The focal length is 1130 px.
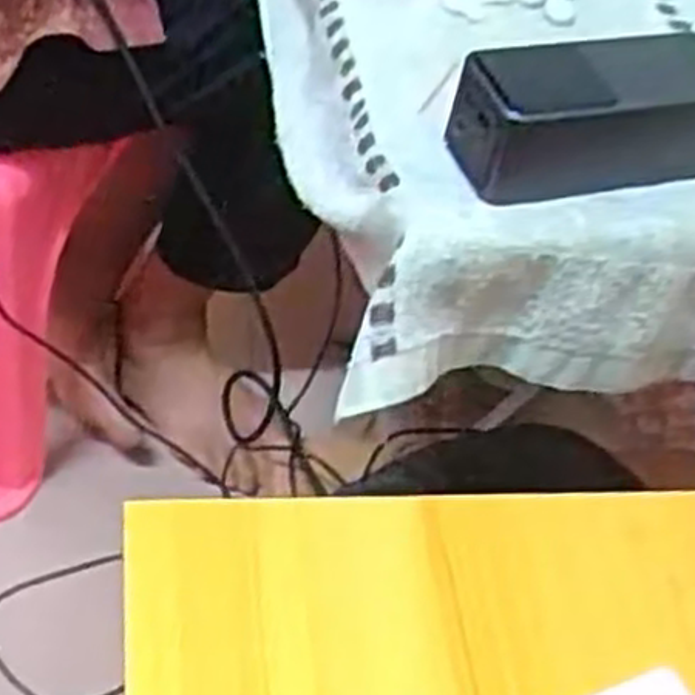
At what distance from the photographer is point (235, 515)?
15.06 inches

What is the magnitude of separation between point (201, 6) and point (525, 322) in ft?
1.106

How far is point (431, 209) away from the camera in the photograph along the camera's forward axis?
50.3 cm

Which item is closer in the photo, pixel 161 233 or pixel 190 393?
pixel 161 233

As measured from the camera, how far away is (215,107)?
0.779 m

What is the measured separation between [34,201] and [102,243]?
13.3 centimetres

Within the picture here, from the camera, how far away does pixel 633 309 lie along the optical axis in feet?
1.713

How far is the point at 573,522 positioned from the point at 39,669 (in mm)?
576

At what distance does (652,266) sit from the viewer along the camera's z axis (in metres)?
0.511

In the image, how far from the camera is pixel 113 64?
732 mm

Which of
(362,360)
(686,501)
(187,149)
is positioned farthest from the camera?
(187,149)

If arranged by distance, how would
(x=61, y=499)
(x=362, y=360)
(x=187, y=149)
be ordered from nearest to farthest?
(x=362, y=360), (x=187, y=149), (x=61, y=499)

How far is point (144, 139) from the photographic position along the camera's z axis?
0.824 m

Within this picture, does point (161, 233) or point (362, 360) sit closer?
point (362, 360)

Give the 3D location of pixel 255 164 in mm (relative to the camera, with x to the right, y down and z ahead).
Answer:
(-67, -132, 822)

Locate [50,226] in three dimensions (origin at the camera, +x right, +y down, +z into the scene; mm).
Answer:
(-215, -87, 814)

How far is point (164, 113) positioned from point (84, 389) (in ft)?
0.957

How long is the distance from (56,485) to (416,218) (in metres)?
0.534

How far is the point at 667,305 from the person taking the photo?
1.733 ft

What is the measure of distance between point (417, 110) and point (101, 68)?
285mm

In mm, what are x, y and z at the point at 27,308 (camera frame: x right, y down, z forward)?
(-247, -30, 867)

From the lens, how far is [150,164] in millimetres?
846

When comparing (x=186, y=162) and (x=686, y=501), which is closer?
(x=686, y=501)
